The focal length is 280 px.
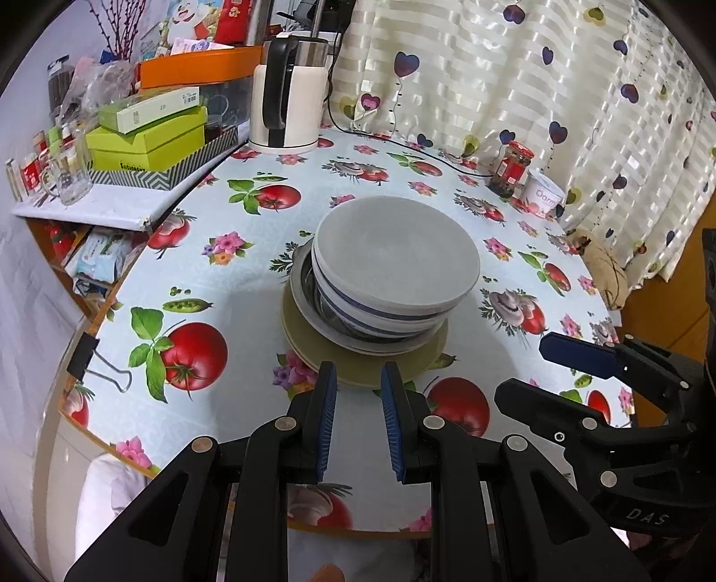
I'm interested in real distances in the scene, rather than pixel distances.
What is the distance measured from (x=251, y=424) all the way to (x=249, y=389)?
3.0cm

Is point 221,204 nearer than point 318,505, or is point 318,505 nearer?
point 318,505

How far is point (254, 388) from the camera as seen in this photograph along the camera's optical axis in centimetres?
20.7

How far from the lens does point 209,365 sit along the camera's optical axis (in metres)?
0.209

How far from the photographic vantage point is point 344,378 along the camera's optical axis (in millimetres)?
195

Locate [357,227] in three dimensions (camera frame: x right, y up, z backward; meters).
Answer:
(0.001, 0.050, -0.183)

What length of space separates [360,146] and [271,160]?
0.715 ft

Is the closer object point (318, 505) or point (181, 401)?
point (318, 505)

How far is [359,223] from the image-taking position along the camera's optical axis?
18.5 centimetres

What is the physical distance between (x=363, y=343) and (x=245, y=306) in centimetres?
13.3

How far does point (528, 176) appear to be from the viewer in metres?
0.526

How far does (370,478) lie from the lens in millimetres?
180

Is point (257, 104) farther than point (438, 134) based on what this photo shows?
No

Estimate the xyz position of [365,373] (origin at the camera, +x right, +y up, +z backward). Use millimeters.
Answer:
(7, -54, -201)

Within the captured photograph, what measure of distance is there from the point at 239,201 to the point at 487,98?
0.624 meters

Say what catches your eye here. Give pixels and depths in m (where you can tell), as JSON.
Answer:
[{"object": "bowls", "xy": [394, 269], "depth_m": 0.161}, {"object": "table", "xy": [224, 278], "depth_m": 0.266}, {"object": "plates", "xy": [356, 358]}]

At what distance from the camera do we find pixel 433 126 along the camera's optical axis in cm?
57.4

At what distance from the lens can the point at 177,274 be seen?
256 millimetres
